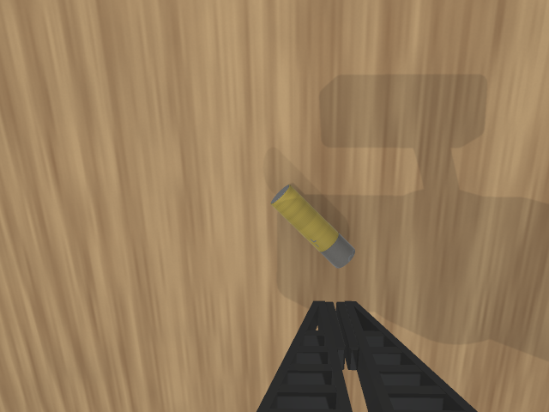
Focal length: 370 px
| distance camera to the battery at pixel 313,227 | 7.4 in. |
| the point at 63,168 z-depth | 7.8 in. |
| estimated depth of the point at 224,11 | 6.8 in. |
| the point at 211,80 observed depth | 7.2 in. |
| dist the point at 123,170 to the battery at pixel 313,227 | 4.1 in. |
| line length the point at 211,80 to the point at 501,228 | 6.7 in. |
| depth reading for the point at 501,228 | 7.9 in. |
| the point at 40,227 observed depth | 8.2 in. |
